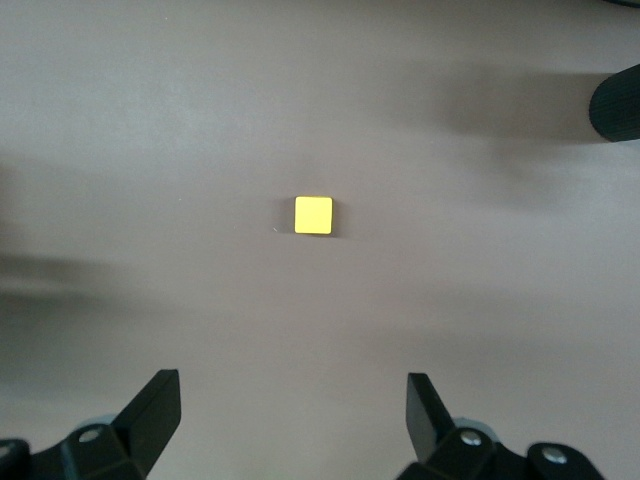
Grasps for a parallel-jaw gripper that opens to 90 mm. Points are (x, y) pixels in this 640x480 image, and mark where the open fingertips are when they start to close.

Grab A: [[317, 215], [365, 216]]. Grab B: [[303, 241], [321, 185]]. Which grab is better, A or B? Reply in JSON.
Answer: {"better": "B", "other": "finger_hits_object"}

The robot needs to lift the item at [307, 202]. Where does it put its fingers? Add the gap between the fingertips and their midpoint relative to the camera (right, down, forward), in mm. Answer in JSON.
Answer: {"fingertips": [[290, 214], [338, 214]], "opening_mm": 68, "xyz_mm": [-11, -39, 558]}

